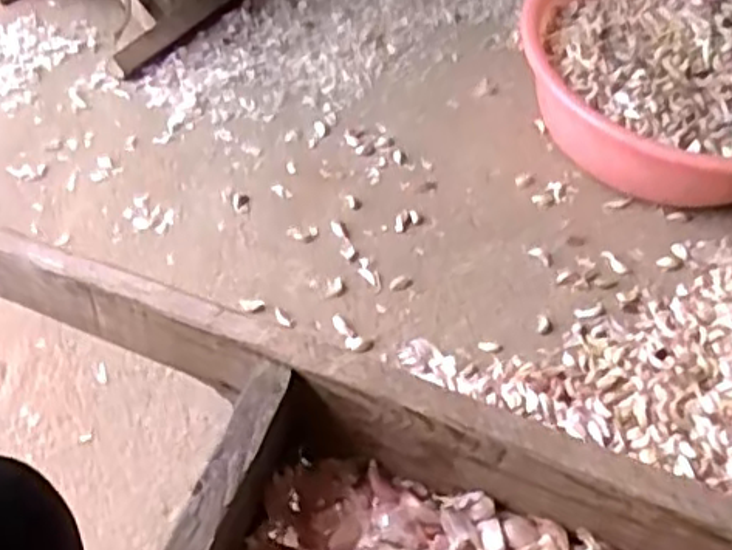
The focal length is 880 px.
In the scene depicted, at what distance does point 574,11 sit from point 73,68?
22.87 inches

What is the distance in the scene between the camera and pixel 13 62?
1015 millimetres

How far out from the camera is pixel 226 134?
3.168 feet

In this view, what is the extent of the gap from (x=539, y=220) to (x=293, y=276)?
0.273 metres

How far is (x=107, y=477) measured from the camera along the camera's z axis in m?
0.746

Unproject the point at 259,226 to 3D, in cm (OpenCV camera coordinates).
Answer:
(-11.1, -5.0, 90.8)

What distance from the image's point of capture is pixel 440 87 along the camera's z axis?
1.044 metres

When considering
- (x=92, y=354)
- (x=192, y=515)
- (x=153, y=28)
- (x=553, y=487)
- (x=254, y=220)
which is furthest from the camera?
(x=153, y=28)

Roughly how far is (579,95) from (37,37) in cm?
61.1

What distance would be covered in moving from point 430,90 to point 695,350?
410 mm

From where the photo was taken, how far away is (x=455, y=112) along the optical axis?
1.080 meters

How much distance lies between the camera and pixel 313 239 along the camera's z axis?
0.911 m

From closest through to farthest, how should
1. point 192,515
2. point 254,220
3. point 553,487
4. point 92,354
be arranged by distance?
point 192,515 < point 553,487 < point 92,354 < point 254,220

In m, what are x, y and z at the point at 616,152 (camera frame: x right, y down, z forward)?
(0.265, -0.130, 0.963)

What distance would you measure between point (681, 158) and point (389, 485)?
610 mm

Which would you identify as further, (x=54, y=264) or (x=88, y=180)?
(x=88, y=180)

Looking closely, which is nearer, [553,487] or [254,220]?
[553,487]

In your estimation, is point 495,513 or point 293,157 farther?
point 293,157

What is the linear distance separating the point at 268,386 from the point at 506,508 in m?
0.124

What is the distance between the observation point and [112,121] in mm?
978

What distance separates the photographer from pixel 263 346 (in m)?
0.388

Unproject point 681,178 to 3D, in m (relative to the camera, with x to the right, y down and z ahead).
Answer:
(0.321, -0.099, 0.932)

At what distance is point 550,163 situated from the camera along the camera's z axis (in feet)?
3.375
